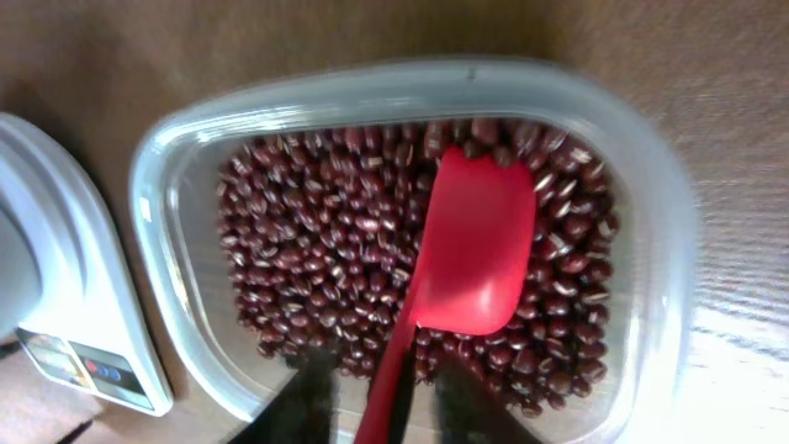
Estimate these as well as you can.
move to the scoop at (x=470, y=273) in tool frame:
Right 0.022 m; up 0.013 m; forward 0.022 m
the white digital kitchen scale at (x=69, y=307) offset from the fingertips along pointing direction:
0.135 m
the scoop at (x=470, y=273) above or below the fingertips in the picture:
Above
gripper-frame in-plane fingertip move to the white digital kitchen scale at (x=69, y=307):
Left 0.208 m; down 0.085 m
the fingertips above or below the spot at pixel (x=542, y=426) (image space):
Above
